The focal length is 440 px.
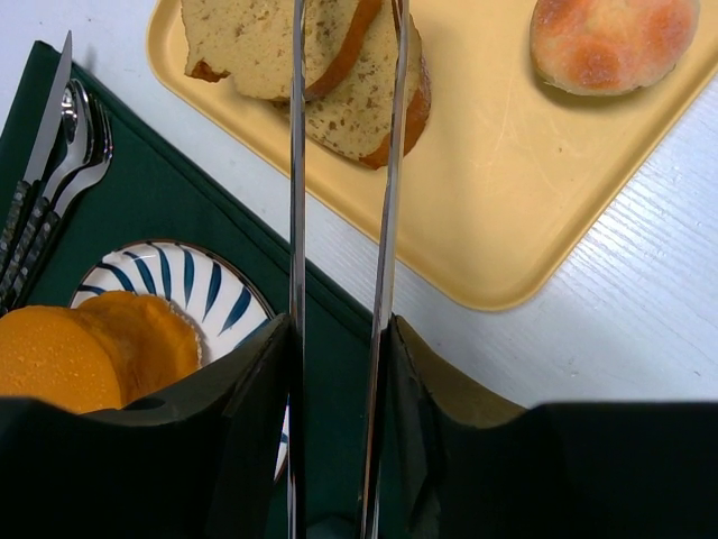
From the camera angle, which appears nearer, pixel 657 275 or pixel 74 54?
pixel 657 275

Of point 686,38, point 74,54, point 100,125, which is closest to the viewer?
point 686,38

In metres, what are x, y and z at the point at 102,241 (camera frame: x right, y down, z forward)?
(-0.193, -0.026, 0.328)

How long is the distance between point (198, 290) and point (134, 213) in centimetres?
7.6

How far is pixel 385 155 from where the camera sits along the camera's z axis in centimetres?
24.9

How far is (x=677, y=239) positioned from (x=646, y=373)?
0.07 m

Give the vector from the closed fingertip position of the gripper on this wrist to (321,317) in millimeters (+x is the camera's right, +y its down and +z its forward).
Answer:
(-16, 8, 110)

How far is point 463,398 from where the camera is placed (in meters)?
0.08

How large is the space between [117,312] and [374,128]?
186 millimetres

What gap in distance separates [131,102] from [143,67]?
26 millimetres

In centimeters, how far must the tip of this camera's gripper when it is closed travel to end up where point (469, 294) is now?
12.1

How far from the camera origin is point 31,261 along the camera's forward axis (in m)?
0.34

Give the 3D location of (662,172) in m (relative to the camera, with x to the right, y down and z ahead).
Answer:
(0.152, -0.052, 0.217)

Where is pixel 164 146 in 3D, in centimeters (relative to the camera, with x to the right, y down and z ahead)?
(-13.1, -8.7, 29.4)

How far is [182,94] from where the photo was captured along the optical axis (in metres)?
0.29

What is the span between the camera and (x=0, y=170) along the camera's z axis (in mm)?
350

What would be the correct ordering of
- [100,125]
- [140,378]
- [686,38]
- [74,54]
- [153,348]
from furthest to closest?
[74,54], [100,125], [153,348], [140,378], [686,38]

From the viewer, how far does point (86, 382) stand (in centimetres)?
22.8

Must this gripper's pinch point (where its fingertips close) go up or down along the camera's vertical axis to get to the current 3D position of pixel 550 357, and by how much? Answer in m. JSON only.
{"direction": "down", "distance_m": 0.029}

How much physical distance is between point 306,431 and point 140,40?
299 mm

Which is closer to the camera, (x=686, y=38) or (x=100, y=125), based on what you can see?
(x=686, y=38)

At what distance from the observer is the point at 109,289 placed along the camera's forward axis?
1.059ft

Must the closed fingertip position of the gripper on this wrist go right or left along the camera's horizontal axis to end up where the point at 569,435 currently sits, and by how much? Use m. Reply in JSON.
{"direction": "right", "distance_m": 0.022}

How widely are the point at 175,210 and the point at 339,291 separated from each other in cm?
12.7

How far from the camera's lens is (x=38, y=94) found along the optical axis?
32.8 centimetres

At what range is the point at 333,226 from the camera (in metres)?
0.28

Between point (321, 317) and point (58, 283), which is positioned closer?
point (321, 317)
